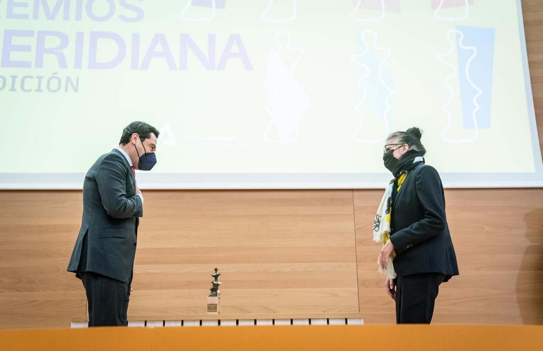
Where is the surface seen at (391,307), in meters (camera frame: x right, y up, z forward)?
(0.76, -0.83, 3.08)

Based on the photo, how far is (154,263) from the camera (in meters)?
3.06

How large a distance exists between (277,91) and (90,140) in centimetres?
125

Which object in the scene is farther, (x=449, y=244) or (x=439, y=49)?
(x=439, y=49)

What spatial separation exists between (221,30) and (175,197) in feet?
3.85

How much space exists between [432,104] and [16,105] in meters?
2.73

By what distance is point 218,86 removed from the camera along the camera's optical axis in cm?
323

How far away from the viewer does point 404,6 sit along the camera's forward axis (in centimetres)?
342

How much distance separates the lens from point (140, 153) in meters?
2.26

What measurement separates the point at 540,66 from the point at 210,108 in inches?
92.8

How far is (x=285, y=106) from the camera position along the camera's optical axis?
10.6ft

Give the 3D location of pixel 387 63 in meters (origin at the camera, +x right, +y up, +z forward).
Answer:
(0.80, 0.77, 3.34)

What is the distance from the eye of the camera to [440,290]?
3.13 m

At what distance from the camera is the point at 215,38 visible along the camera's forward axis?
130 inches

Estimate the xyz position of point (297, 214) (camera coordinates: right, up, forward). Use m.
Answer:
(0.17, -0.25, 3.16)

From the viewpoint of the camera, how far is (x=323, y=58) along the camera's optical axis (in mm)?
3320

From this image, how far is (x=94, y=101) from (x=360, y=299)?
2.12 meters

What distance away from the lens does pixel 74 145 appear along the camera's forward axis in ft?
10.1

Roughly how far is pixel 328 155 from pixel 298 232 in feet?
1.76

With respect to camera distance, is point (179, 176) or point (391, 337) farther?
point (179, 176)

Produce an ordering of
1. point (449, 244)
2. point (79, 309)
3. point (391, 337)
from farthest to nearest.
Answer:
point (79, 309), point (449, 244), point (391, 337)

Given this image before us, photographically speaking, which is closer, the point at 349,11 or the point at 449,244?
the point at 449,244

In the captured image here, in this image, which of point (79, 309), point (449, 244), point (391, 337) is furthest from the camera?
point (79, 309)
